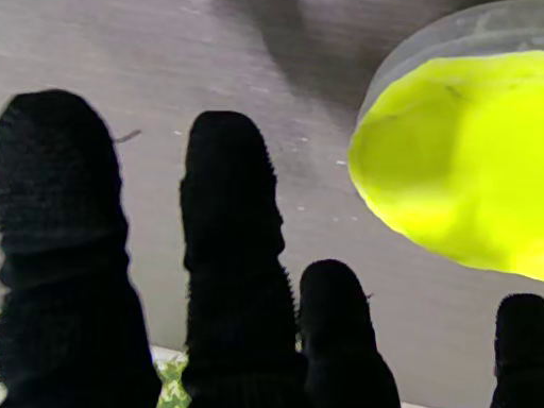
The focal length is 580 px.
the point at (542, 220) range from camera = 5 inches
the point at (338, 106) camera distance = 6 inches
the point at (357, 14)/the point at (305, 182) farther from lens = the point at (305, 182)
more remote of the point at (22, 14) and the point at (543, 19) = the point at (22, 14)
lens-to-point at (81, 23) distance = 6 inches
